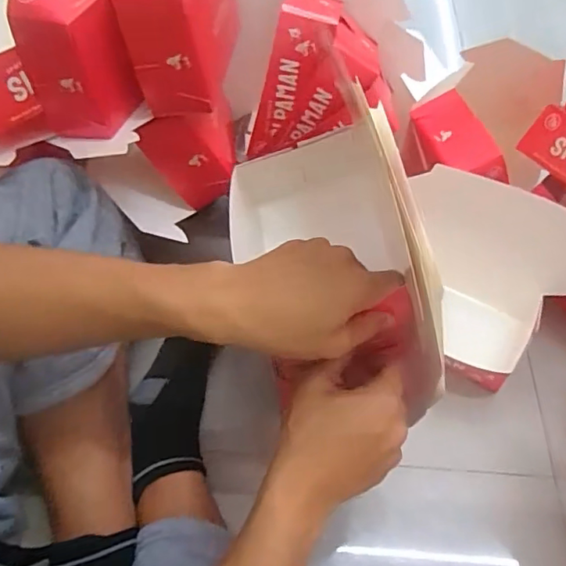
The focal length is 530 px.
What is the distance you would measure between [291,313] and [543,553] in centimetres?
40.4

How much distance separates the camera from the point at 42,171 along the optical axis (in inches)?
19.52

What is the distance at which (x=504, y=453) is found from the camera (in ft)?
1.81

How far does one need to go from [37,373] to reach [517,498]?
1.567 feet

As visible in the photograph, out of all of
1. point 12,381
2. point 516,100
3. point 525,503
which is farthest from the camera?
point 516,100

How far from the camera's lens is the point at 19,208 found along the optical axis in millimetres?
480

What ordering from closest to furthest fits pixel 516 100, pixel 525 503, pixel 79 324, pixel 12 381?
pixel 79 324 → pixel 12 381 → pixel 525 503 → pixel 516 100

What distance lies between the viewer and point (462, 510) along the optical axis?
1.810ft

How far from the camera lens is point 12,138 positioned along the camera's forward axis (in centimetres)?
48.2

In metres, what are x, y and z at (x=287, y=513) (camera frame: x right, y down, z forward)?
(0.003, 0.139, 0.330)

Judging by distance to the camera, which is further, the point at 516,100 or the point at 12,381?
the point at 516,100

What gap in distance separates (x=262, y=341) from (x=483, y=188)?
33.7cm

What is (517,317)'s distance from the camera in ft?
1.99

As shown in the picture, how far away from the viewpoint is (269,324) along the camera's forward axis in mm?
332

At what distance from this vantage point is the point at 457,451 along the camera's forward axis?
22.14 inches

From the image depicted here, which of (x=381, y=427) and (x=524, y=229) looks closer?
(x=381, y=427)

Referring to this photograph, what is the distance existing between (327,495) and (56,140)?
0.39 metres

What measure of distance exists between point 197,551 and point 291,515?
0.14 meters

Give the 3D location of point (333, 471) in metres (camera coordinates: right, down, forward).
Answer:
(0.032, 0.118, 0.342)

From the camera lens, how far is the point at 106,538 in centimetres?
46.1

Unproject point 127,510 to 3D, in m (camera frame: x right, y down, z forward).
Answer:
(-0.133, 0.193, 0.471)

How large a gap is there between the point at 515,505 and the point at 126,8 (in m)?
0.59

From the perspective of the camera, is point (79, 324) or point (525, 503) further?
point (525, 503)
